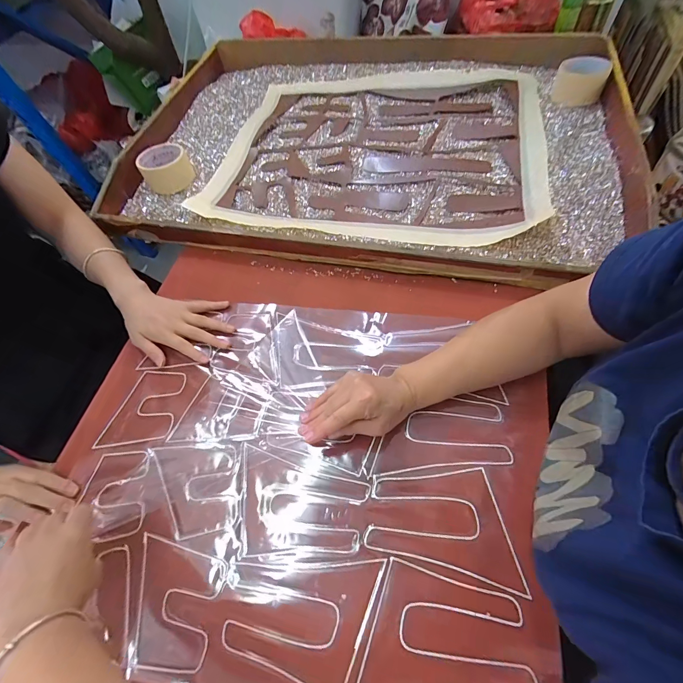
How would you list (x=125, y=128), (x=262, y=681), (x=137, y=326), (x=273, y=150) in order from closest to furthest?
(x=262, y=681) → (x=137, y=326) → (x=273, y=150) → (x=125, y=128)

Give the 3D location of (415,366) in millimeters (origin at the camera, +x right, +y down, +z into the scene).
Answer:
(88, 30, 403)

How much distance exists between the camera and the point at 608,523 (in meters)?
0.233

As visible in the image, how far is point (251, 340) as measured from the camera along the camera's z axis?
0.497 m

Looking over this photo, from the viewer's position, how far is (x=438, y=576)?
34.4 centimetres

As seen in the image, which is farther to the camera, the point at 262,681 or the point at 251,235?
the point at 251,235

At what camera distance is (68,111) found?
1504mm

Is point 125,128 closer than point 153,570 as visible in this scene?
No

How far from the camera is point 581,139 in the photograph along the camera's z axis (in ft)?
1.962

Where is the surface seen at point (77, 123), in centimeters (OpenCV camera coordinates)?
(-118.5, -97.7, 151.5)

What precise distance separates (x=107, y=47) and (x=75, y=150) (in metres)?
0.564

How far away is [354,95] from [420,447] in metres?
0.773

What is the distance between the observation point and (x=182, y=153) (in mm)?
652

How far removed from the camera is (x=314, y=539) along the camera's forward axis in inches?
14.43

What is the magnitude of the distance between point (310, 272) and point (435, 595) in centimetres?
44.7

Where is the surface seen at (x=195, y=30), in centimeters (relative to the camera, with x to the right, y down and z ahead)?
(-46.4, -98.4, 106.9)

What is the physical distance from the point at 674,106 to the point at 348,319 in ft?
4.827

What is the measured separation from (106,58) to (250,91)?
26.22 inches

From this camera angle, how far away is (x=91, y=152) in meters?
1.437

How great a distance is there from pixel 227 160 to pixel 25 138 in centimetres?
123.8

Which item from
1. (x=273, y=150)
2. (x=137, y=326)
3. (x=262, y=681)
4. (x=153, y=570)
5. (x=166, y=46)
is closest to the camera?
(x=262, y=681)

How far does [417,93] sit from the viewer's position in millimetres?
724

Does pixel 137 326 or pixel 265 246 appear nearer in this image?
pixel 137 326
